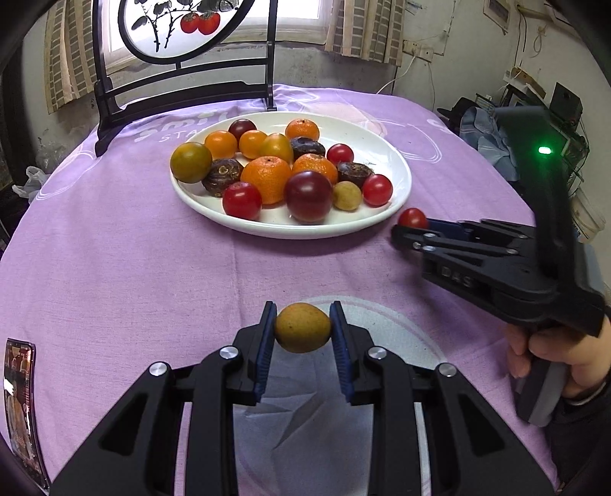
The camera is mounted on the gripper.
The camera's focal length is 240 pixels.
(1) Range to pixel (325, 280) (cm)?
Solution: 17.4 cm.
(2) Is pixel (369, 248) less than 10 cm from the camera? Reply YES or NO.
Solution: NO.
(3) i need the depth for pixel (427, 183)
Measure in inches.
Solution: 10.7 in.
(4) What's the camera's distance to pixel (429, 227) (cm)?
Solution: 18.0 cm.
